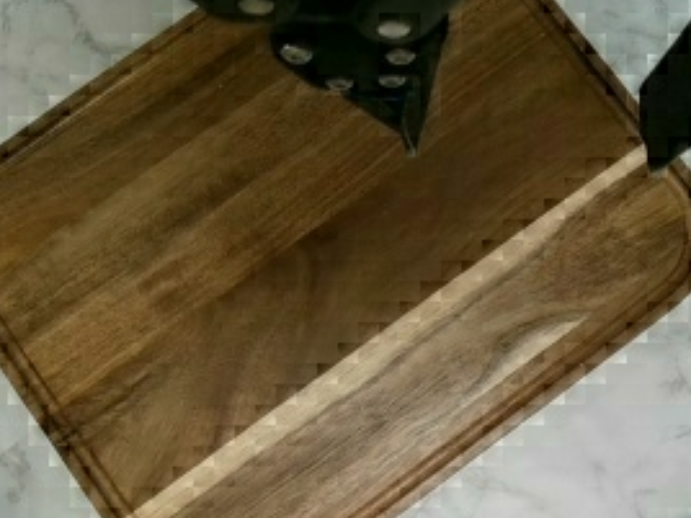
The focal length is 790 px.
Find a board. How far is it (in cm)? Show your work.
Position in the image: (313, 328)
Edges: (51, 436), (590, 51)
Apparent size = sqrt((590 - 51)**2 + (436 - 51)**2) = 662 px
Actual size ~ 39.3 cm
Depth = focal length * actual size / apparent size = 790 * 39.3 / 662 = 46.9 cm
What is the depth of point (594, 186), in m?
0.475
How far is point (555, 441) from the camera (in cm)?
47.0
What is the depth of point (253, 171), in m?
0.477
